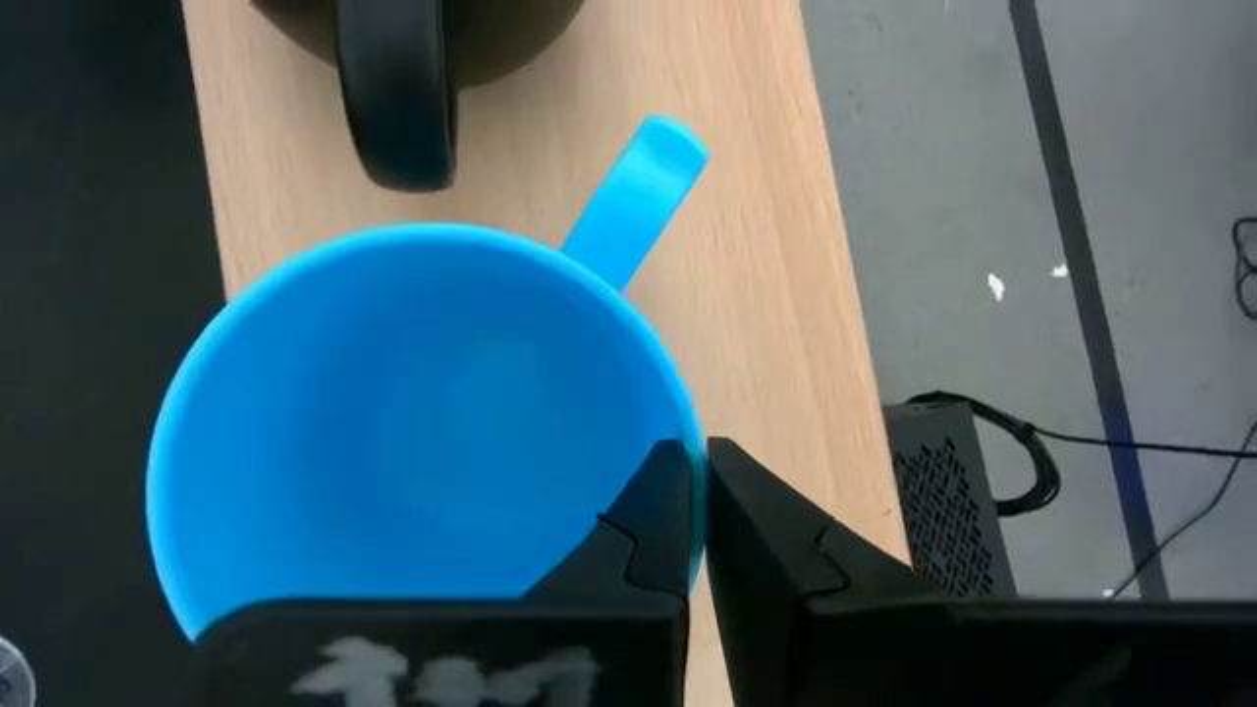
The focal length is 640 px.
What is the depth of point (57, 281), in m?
0.302
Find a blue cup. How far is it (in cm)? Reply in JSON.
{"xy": [425, 395], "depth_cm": 14.4}
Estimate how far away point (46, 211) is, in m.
0.304
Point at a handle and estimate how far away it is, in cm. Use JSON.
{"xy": [389, 32], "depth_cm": 10.7}
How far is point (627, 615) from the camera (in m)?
0.034
